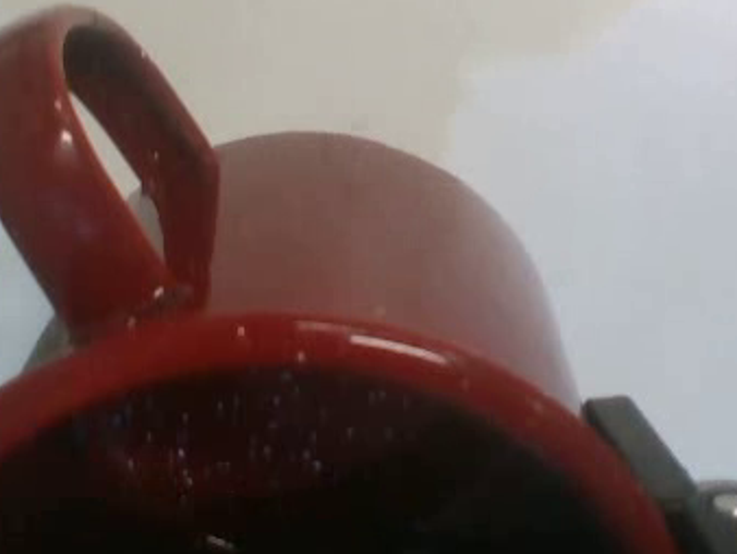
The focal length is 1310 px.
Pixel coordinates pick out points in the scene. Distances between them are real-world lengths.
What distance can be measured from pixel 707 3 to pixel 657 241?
58 millimetres

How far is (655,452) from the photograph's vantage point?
0.521 ft

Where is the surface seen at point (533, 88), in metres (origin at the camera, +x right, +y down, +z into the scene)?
(0.040, -0.046, 0.320)

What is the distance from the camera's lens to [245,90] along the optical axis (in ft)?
1.055

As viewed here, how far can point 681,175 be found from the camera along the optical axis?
0.321 meters

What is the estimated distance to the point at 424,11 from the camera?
1.048 ft

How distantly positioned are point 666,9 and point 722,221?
0.053m

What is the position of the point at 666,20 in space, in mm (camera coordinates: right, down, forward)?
(72, -62, 318)

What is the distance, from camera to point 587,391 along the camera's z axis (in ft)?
1.066

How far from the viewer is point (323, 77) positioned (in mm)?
321

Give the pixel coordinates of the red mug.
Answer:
[308,450]

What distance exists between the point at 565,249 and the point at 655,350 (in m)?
0.033

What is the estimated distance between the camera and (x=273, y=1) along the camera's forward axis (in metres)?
0.320

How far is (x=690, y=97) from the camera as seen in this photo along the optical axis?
319 millimetres

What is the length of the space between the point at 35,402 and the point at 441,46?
0.686 feet
